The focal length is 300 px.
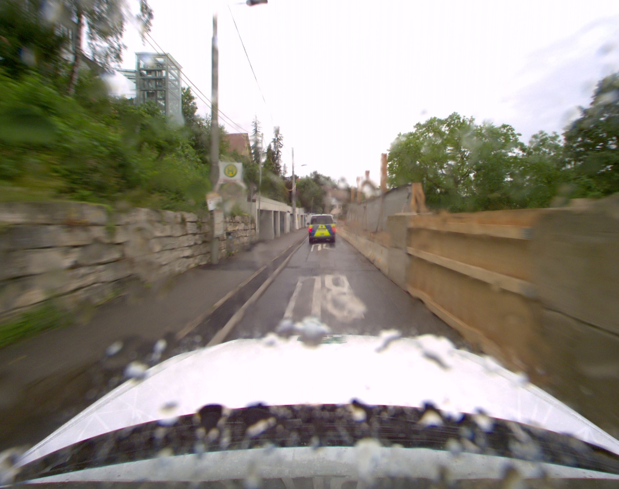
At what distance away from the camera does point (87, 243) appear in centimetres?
515

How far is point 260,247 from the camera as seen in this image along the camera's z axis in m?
15.2

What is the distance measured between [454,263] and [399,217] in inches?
107

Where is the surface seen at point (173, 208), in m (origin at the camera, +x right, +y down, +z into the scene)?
(-4.03, -1.07, 9.02)

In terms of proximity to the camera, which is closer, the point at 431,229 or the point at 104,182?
the point at 431,229

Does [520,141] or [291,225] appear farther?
[291,225]

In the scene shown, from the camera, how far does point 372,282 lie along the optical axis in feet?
23.2

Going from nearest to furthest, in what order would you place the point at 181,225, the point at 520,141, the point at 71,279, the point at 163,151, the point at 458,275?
the point at 458,275 < the point at 71,279 < the point at 181,225 < the point at 163,151 < the point at 520,141

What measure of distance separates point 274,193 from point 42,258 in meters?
47.9

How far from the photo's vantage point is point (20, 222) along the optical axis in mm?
4085

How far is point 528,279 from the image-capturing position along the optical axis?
265cm

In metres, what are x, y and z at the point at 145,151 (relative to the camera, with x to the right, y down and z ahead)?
(-4.56, -2.58, 8.34)

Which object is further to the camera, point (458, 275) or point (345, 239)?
point (345, 239)

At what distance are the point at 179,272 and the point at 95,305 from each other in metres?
2.95

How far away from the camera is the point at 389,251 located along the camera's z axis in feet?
25.4

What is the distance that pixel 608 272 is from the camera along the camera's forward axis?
187 cm

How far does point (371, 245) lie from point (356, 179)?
9.21 metres

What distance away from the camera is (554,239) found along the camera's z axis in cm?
229

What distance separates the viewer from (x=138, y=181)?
763 cm

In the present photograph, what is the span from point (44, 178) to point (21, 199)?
0.69 meters

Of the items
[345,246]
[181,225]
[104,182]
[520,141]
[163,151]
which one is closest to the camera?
[104,182]

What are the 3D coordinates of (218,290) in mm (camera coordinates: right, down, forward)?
(-1786, 880, 6106)

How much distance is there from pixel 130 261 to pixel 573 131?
21248 millimetres
